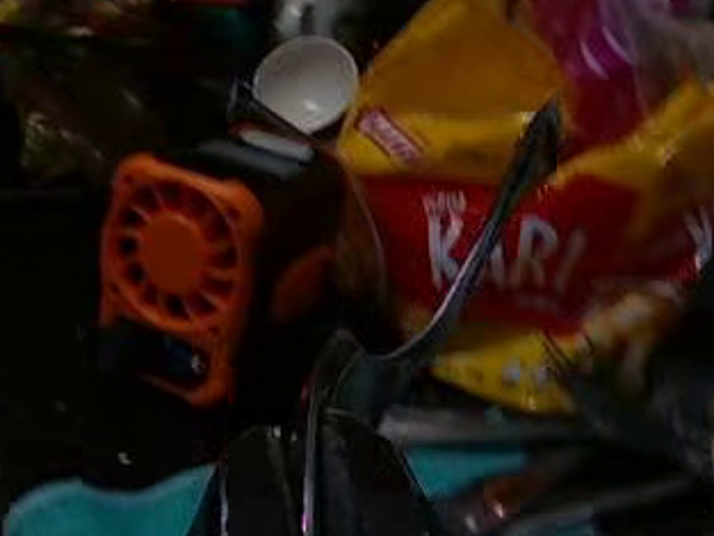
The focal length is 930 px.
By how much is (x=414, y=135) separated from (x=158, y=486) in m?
0.169

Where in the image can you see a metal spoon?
(436, 318)

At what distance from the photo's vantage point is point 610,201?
344 millimetres

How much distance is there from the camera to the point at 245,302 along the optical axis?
0.320 m

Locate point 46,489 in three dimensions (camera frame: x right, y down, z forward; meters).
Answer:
(-0.091, 0.065, 0.259)

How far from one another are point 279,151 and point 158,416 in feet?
0.379

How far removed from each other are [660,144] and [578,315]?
6.8 centimetres

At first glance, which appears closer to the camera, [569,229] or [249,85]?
[569,229]

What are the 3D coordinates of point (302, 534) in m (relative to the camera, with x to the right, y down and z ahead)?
(-0.005, 0.025, 0.087)

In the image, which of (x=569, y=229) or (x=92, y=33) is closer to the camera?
(x=569, y=229)

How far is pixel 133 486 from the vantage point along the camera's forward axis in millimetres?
292

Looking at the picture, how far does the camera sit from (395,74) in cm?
39.5

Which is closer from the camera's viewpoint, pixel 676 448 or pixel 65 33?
pixel 676 448

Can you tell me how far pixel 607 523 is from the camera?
0.956 ft

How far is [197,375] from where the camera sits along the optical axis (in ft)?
1.079

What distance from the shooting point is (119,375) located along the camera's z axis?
33.8 centimetres

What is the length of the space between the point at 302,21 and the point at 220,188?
554 mm

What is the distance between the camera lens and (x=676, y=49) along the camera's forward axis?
36.4cm
